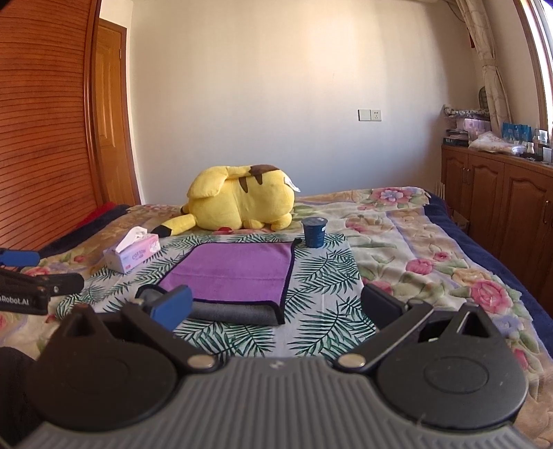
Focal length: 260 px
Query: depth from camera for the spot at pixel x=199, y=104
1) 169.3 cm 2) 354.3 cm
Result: 1
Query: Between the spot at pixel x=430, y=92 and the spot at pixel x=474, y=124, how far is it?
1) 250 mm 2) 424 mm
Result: 2
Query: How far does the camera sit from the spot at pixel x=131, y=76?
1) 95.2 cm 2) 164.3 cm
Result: 2
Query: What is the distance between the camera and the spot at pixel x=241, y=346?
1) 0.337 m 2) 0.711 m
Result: 1
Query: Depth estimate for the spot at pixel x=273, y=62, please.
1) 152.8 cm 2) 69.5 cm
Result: 1
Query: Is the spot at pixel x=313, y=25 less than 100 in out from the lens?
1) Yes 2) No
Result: 1
